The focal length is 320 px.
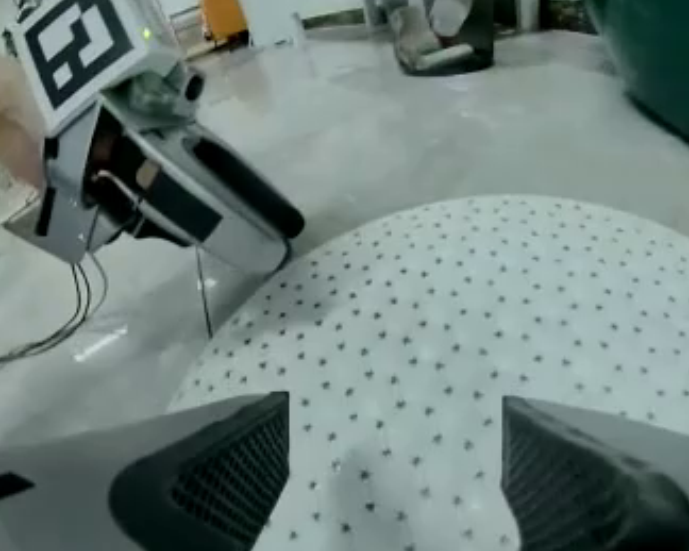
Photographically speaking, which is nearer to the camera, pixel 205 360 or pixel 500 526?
pixel 500 526

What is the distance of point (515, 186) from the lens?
22.9cm

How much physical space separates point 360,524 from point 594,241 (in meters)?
0.200

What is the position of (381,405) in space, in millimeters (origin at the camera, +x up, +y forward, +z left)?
(-61, 146, -16)

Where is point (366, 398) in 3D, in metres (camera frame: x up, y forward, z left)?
(-0.059, 0.150, -0.010)

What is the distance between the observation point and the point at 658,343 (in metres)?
0.113

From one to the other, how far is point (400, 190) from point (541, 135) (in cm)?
16.7

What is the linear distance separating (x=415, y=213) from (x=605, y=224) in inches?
5.35

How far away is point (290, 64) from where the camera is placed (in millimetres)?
945

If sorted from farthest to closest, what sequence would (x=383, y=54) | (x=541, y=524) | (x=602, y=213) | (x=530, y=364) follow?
(x=383, y=54) > (x=602, y=213) > (x=530, y=364) > (x=541, y=524)

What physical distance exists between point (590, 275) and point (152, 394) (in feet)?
0.907

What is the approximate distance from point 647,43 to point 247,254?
39.3cm

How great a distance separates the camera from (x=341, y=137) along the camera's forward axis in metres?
0.381

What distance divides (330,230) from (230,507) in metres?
0.204

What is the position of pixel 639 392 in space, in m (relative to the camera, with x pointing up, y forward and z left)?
(-0.057, 0.105, -0.128)

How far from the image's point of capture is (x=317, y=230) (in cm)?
25.9

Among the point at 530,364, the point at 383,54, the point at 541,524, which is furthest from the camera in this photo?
the point at 383,54

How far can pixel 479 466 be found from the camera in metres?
0.114

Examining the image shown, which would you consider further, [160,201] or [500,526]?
[160,201]

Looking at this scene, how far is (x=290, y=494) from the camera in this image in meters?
0.130

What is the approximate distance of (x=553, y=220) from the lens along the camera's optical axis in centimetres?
18.7

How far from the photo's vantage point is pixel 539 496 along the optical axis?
0.199 feet

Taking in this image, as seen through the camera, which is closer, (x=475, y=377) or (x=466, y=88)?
(x=475, y=377)
